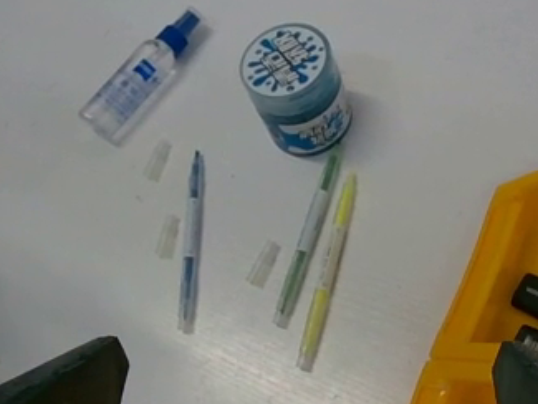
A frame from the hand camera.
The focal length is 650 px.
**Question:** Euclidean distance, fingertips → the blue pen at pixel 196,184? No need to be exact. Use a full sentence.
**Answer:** The Euclidean distance from the gripper fingertips to the blue pen at pixel 196,184 is 365 millimeters.

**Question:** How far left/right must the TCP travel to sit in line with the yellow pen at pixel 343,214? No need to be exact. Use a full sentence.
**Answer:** The TCP must translate sideways to align with the yellow pen at pixel 343,214, by 13 millimeters right.

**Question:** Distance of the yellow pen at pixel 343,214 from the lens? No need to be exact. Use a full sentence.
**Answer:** The estimated depth of the yellow pen at pixel 343,214 from the camera is 453 millimeters.

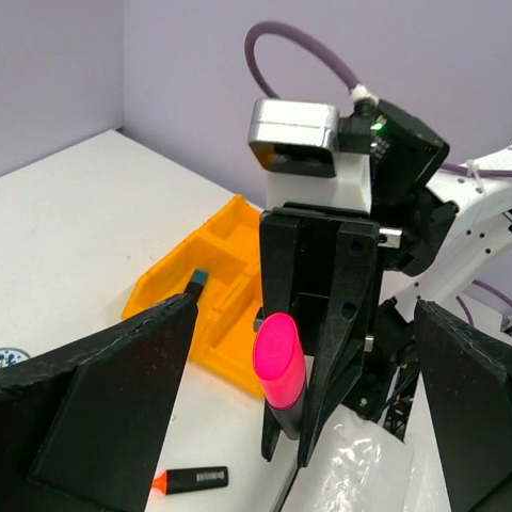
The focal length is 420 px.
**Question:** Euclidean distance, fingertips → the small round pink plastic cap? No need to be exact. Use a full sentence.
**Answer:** The Euclidean distance from the gripper fingertips to the small round pink plastic cap is 18 millimeters.

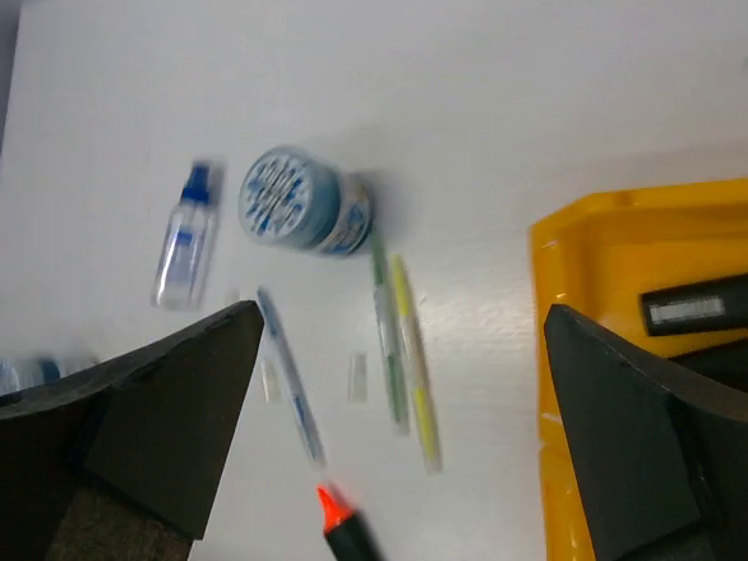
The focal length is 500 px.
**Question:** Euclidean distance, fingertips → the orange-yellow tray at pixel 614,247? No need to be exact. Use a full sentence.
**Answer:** The Euclidean distance from the gripper fingertips to the orange-yellow tray is 181 millimeters.

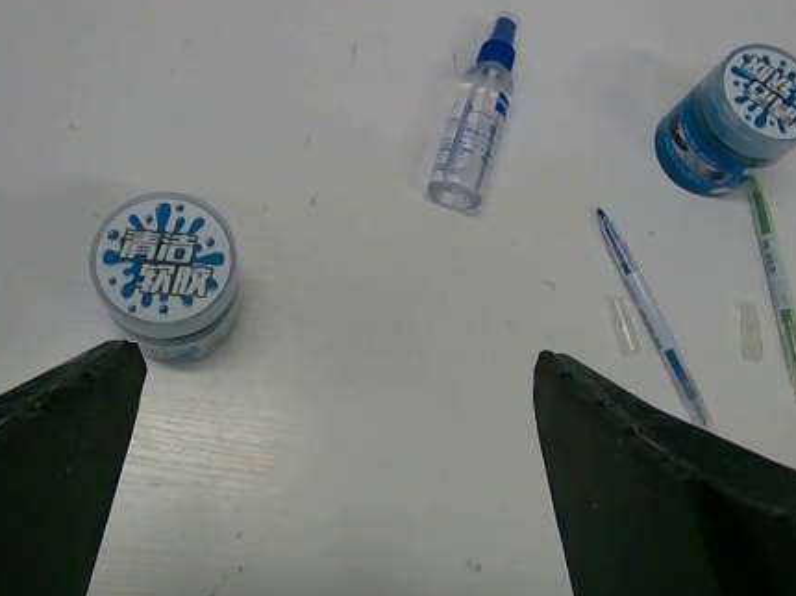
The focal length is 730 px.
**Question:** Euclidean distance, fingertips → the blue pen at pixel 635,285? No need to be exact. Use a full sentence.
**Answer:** The Euclidean distance from the gripper fingertips to the blue pen at pixel 635,285 is 321 millimeters.

